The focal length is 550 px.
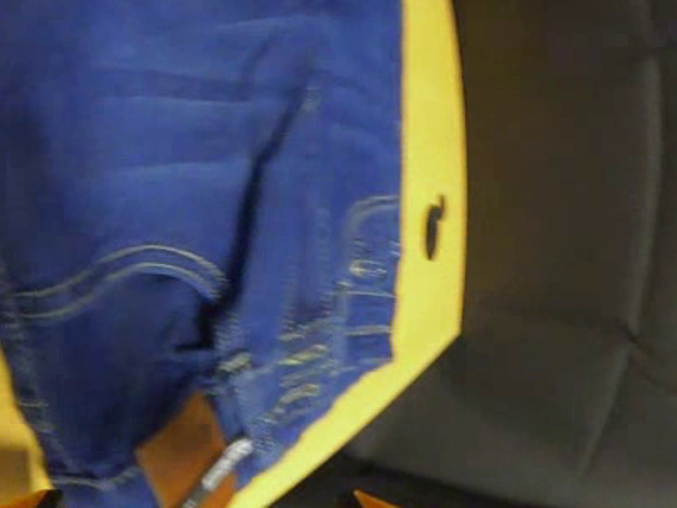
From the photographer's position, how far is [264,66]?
212 mm

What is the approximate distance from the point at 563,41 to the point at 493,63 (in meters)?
0.088

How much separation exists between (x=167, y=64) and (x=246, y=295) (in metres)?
0.099

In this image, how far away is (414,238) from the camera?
44.6cm

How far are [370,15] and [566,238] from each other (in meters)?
0.369

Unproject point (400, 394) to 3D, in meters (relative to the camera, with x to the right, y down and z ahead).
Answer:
(0.084, 0.196, 0.653)

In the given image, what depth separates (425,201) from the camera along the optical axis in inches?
18.47

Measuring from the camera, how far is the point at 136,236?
15.4cm

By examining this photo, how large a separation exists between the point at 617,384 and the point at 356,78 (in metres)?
0.508

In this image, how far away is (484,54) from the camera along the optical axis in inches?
21.57

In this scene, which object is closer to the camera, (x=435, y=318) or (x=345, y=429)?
(x=345, y=429)

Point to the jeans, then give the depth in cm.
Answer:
(165, 66), 16.3 cm

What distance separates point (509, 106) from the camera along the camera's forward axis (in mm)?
550

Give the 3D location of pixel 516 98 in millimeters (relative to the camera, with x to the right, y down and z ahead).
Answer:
(202, -187, 545)

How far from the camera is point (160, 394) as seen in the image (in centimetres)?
16.3

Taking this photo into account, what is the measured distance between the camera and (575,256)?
55.7cm

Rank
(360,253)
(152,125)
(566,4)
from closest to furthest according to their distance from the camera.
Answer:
(152,125) < (360,253) < (566,4)

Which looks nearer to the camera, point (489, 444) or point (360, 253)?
point (360, 253)
